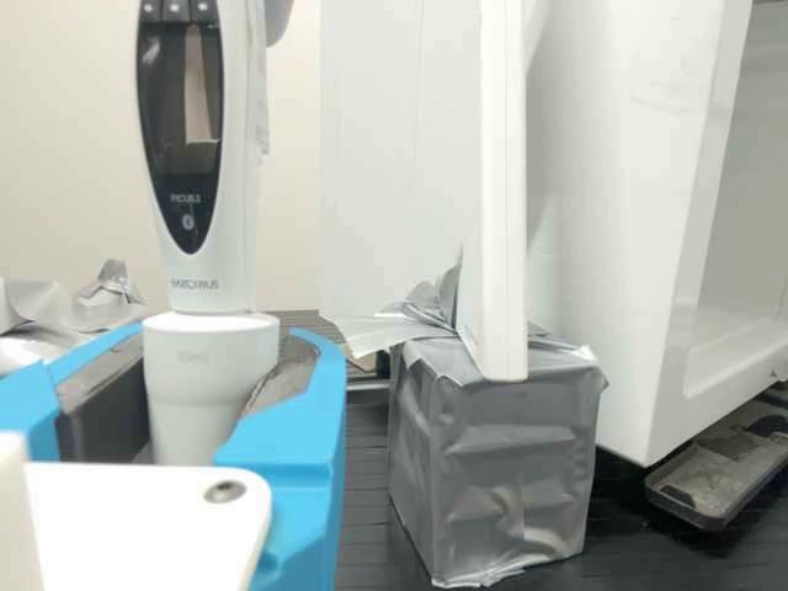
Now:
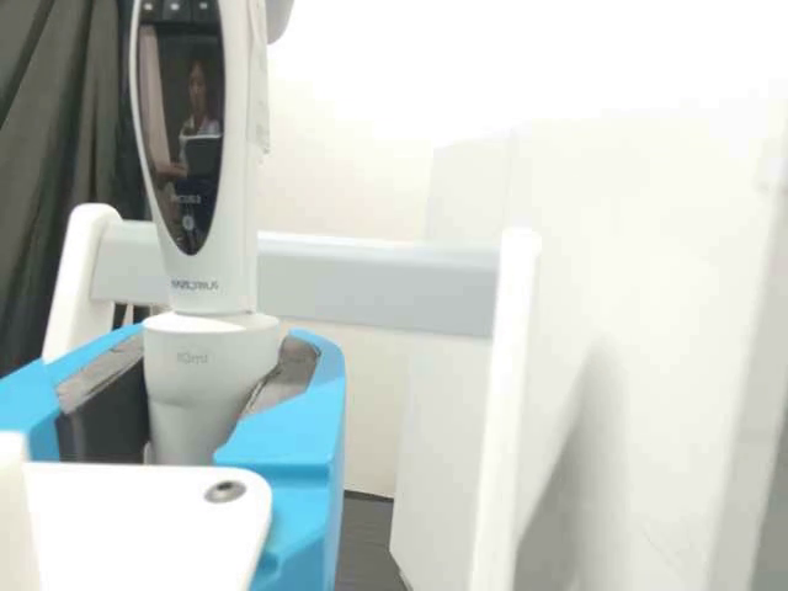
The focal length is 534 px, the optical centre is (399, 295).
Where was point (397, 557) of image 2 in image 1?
[325, 321]
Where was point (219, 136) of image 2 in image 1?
moved
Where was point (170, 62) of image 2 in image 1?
moved
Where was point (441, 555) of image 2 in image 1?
[382, 277]
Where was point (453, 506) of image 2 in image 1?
[391, 218]
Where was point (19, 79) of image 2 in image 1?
out of view
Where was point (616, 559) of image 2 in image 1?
[590, 139]
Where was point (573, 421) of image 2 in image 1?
[530, 31]
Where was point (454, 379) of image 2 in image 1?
[376, 83]
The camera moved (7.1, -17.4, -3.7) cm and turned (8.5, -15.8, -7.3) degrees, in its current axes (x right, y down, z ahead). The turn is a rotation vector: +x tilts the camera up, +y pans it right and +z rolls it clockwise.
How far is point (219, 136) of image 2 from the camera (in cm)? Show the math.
Same point in image 1: it moved, so can't triangulate
Depth by eye ≈ 10.3 cm
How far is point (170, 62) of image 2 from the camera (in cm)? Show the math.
Same point in image 1: it moved, so can't triangulate
Depth by eye ≈ 9.9 cm
